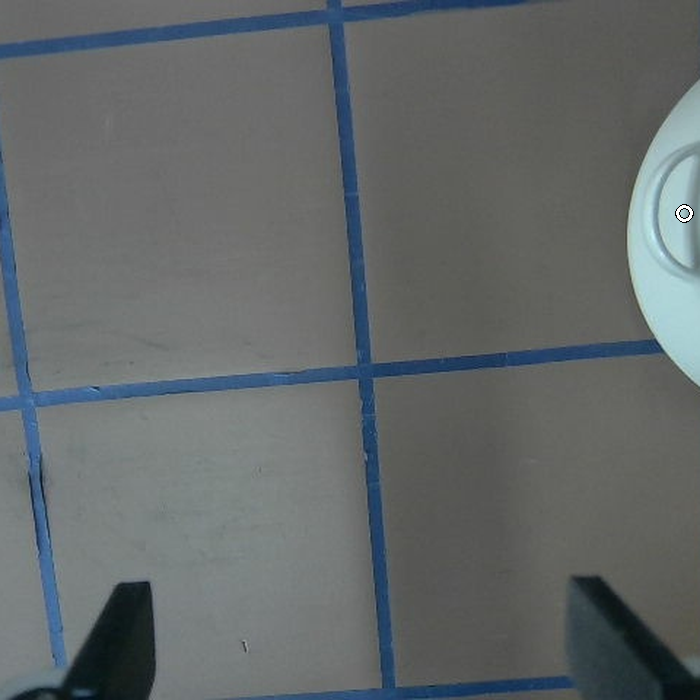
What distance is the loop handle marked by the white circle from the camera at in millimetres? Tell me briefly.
That's 348 millimeters.
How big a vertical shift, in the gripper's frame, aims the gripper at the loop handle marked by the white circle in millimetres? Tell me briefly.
Around 109 millimeters up, I think.
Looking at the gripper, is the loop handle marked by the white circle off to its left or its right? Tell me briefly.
Easy: right.
